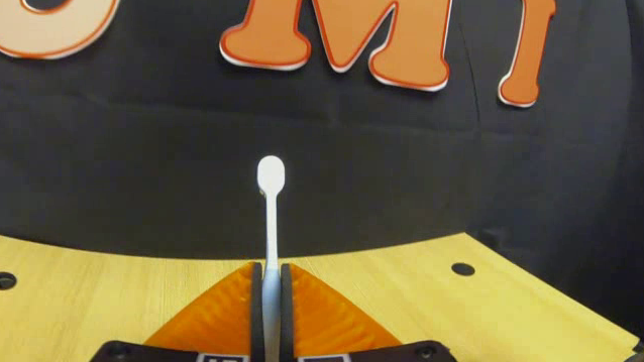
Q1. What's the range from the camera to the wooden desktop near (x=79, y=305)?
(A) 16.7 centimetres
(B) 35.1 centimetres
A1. B

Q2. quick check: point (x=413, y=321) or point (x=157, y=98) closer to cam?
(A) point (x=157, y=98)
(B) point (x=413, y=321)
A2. A

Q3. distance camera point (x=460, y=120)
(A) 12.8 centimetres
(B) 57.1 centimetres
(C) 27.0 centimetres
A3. B

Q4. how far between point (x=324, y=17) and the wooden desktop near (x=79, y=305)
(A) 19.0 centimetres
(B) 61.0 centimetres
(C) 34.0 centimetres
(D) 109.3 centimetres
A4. B

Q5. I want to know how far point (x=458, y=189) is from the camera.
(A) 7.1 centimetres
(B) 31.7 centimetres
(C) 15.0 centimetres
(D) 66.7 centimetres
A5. D

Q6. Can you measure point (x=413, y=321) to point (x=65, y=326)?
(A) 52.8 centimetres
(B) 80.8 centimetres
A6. A

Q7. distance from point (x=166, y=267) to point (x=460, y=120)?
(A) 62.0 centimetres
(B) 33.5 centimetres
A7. A

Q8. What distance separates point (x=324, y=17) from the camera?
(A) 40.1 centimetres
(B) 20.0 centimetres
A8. A

